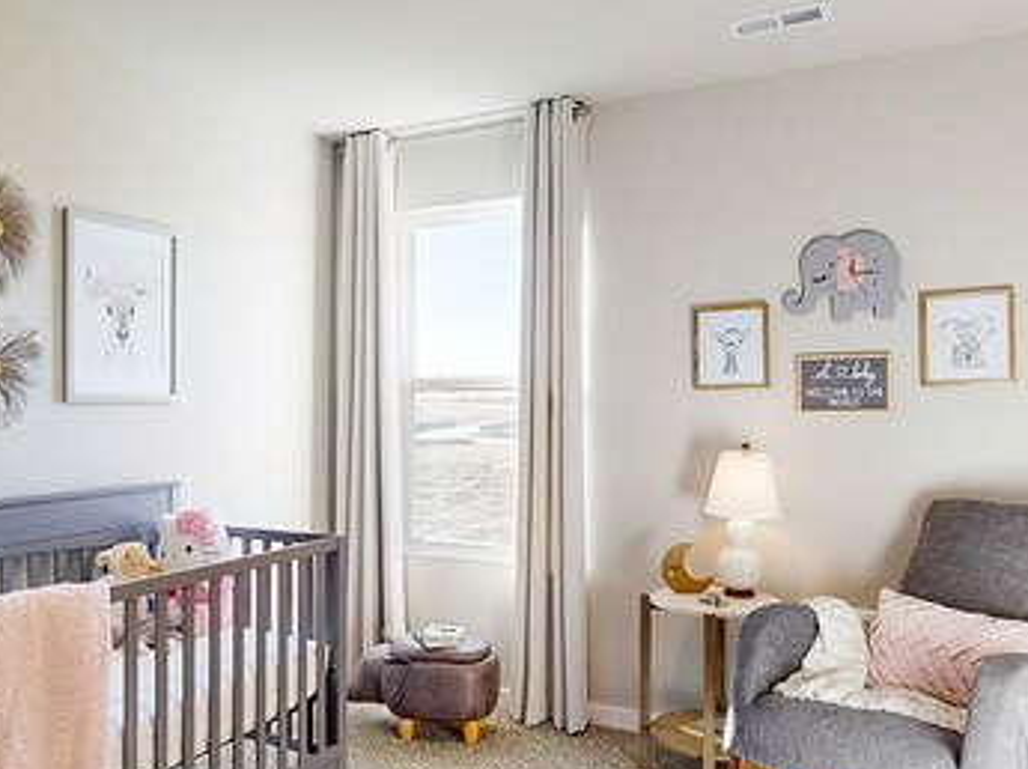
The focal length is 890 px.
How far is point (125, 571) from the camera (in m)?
2.73
